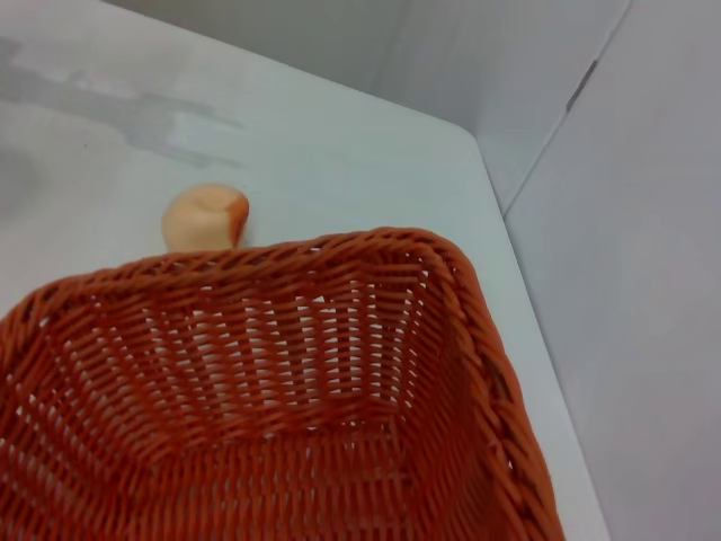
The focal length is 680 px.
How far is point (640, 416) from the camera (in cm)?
39.3
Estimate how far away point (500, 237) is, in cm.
62.2
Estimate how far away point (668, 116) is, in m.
0.440
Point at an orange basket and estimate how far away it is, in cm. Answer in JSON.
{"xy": [283, 395], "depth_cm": 33.3}
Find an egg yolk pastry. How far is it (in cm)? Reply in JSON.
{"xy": [204, 218], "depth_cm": 41.4}
